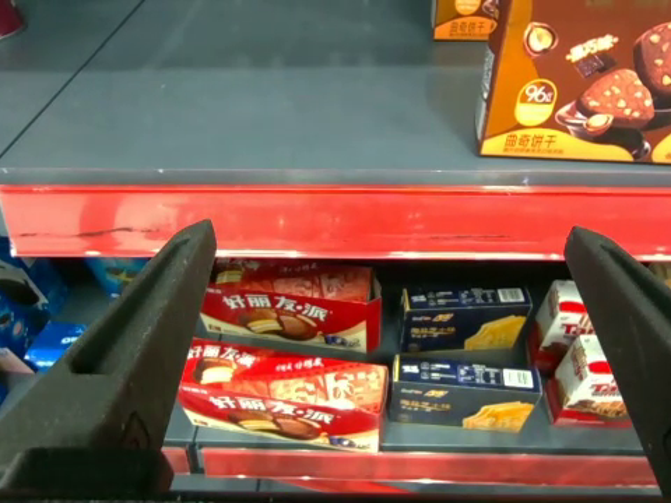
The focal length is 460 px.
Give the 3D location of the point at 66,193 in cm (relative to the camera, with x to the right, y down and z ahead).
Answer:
(-14.9, -3.2, 26.1)

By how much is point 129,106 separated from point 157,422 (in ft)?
0.912

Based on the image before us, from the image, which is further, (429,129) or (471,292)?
(471,292)

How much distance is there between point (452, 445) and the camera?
0.540 m

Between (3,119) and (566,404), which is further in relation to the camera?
(566,404)

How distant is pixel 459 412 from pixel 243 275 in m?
0.315

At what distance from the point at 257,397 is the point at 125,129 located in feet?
1.043

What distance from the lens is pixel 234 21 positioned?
1.340 feet

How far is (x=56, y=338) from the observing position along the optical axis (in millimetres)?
635

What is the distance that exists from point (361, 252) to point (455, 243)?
0.174 ft

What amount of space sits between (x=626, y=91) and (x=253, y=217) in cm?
20.1

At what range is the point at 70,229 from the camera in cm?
26.9

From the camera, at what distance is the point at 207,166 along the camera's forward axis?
25.8 centimetres

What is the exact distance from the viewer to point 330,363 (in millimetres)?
517

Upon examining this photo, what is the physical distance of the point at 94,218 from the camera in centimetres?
26.6

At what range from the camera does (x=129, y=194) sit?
0.260m

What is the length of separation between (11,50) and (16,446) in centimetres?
42.1

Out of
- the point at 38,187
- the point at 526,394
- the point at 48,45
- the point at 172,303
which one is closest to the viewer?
the point at 172,303

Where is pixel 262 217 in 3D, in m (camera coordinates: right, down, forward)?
(-0.040, -0.019, 0.258)

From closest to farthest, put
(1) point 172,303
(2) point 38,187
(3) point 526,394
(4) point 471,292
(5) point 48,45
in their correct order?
(1) point 172,303, (2) point 38,187, (5) point 48,45, (3) point 526,394, (4) point 471,292

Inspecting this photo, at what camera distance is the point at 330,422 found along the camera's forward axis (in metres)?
0.507

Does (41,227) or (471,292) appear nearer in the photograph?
(41,227)

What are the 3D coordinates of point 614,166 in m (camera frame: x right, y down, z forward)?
(0.150, -0.045, 0.235)
